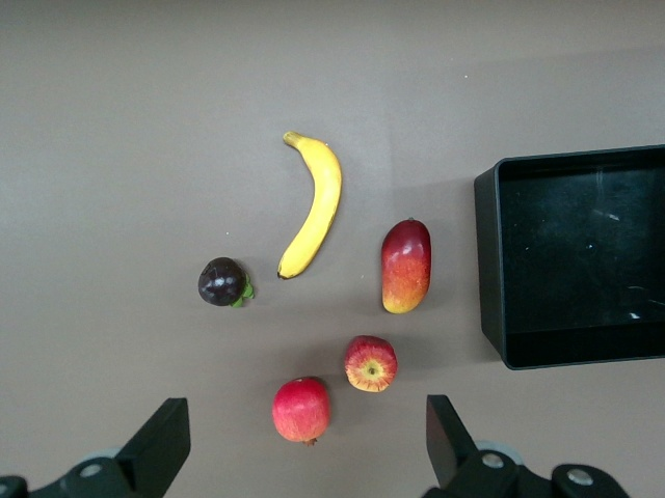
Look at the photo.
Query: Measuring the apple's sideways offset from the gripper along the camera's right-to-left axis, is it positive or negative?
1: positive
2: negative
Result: 2: negative
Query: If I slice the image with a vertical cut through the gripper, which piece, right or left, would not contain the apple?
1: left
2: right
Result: 1: left
